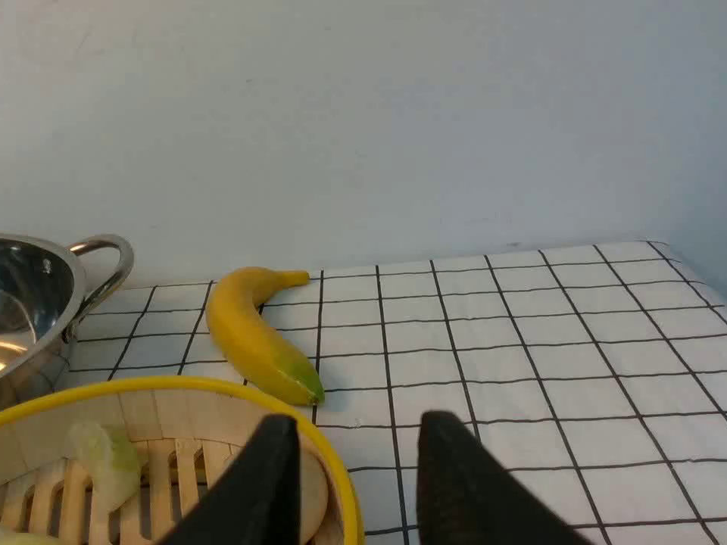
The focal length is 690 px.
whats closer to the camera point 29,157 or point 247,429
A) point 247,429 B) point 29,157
A
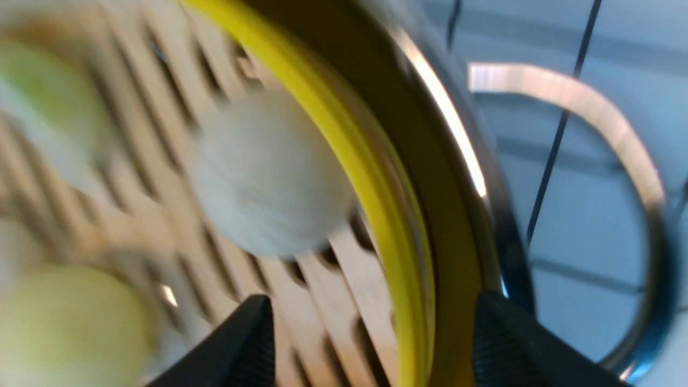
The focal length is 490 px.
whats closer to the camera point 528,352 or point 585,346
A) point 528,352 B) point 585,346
A
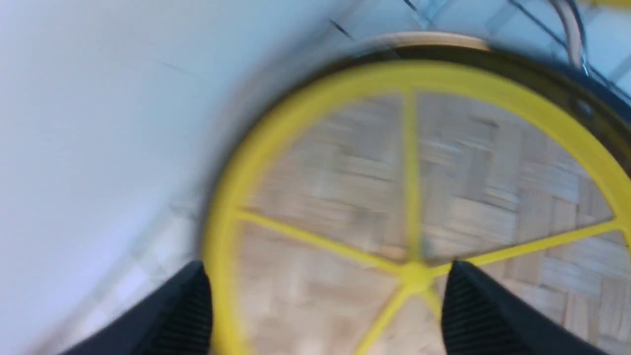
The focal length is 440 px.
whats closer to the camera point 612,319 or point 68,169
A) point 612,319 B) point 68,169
A
